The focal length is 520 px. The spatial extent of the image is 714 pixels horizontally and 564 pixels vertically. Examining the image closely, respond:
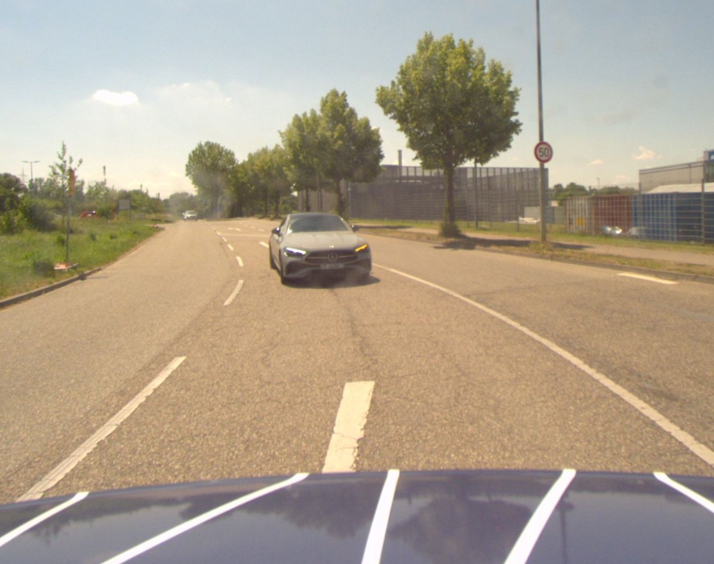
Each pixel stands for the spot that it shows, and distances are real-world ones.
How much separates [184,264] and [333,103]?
63.5 ft

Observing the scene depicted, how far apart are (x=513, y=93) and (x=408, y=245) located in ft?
21.8

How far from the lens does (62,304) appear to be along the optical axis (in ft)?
34.5

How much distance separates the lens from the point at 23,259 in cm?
1442

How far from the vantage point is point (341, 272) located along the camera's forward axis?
10351mm

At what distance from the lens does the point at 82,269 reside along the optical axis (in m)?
14.0

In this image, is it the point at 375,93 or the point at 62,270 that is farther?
the point at 375,93

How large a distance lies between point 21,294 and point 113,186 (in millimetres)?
33367

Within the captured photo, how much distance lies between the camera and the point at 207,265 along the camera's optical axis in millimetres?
16184

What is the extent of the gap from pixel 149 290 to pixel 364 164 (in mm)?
22897

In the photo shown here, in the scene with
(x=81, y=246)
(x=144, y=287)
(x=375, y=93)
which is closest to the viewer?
(x=144, y=287)

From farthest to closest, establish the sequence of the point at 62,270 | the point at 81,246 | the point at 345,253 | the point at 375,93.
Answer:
the point at 81,246
the point at 375,93
the point at 62,270
the point at 345,253

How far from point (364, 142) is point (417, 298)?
24327 millimetres

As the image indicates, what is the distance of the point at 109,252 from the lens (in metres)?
19.3

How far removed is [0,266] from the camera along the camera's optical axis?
511 inches

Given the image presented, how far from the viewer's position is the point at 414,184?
7525 cm

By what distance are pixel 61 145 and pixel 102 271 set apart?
15633 mm

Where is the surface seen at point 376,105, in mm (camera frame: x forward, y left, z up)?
(19182, -791, 6759)

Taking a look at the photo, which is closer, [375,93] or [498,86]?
[498,86]

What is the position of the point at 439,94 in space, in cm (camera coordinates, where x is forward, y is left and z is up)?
(1710, -289, 647)

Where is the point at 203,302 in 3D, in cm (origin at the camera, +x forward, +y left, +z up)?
(986, 275, -33)

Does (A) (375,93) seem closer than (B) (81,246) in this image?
Yes

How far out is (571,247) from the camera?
1644cm
